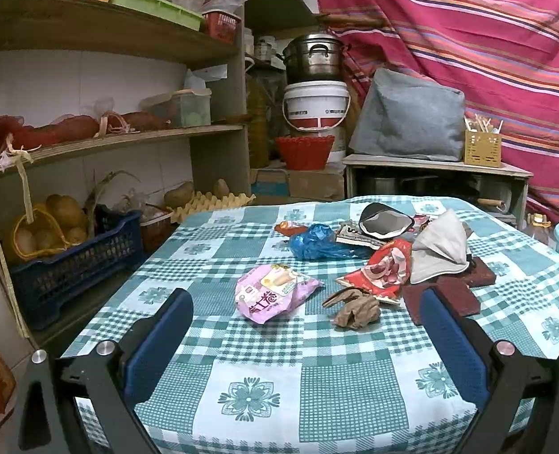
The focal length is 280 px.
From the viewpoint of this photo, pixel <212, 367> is nine inches away.
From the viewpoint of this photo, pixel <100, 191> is twenty-six inches away.
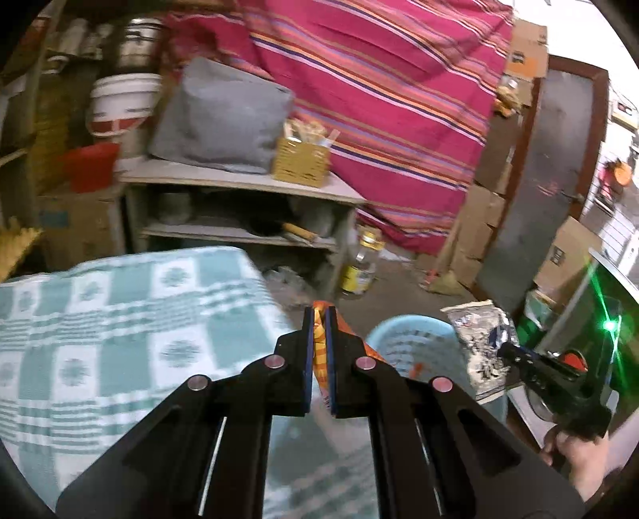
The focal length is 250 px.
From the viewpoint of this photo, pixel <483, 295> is fifty-seven inches away.
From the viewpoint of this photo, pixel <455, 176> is fifty inches away.
